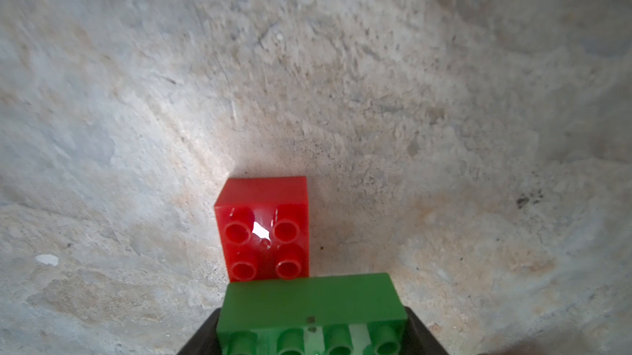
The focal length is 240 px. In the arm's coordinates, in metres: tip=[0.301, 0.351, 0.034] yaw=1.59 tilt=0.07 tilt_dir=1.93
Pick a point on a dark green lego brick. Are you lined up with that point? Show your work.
Dark green lego brick: at (311, 306)
Where the gripper would land: (309, 317)
Offset right in the image ≈ 0.000 m
Offset up in the image ≈ 0.015 m
Image right, in the arm's axes = (cos(yaw), sin(yaw)) = (cos(1.59), sin(1.59)) = (-0.019, 1.000)
Image up, in the arm's axes = (-sin(yaw), cos(yaw)) = (-1.000, -0.019)
Move = offset right × image right + offset up × image up = 0.000 × (-0.019, 1.000) + 0.015 × (-1.000, -0.019) = (-0.015, 0.000) m
Goal = tip + move = (0.301, 0.351) + (-0.015, 0.000) = (0.286, 0.351) m
Length of the move = √((-0.015)² + 0.000²) = 0.015 m
Lined up (within 0.02 m)? 0.015 < 0.02, so yes
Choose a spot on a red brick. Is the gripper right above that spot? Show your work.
Red brick: at (267, 228)
Where the gripper would land: (309, 317)
Offset right in the image ≈ -0.014 m
Offset up in the image ≈ 0.038 m
Image right, in the arm's axes = (cos(yaw), sin(yaw)) = (cos(1.59), sin(1.59)) = (-0.019, 1.000)
Image up, in the arm's axes = (-sin(yaw), cos(yaw)) = (-1.000, -0.019)
Move = offset right × image right + offset up × image up = -0.014 × (-0.019, 1.000) + 0.038 × (-1.000, -0.019) = (-0.038, -0.015) m
Goal = tip + move = (0.301, 0.351) + (-0.038, -0.015) = (0.263, 0.336) m
Length of the move = √((-0.038)² + (-0.015)²) = 0.041 m
Lined up (within 0.02 m)? 0.041 ≥ 0.02, so no
